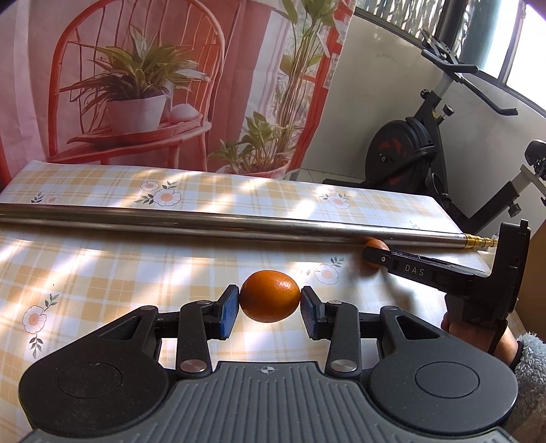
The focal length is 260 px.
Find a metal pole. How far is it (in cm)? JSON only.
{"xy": [57, 216], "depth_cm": 22.5}
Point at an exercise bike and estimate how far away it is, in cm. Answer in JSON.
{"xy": [404, 159], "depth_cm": 104.7}
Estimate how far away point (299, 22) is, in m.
0.555
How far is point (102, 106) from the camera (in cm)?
39.3
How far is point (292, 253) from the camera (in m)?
0.297
